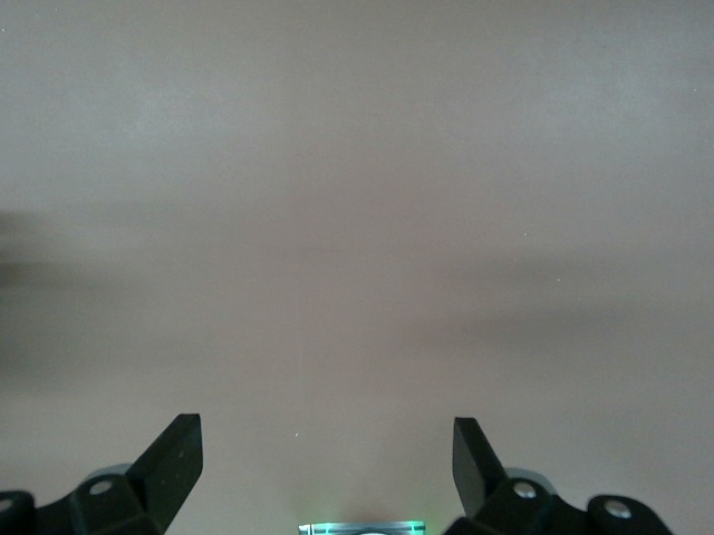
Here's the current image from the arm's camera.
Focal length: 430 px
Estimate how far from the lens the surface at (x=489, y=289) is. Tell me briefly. The camera is 58.2cm from the surface at (x=489, y=289).
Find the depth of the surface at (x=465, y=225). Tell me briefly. 56.2cm.
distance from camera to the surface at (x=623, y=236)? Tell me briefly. Looks like 56.9cm.
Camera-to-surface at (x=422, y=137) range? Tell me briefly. The depth is 53.7cm.
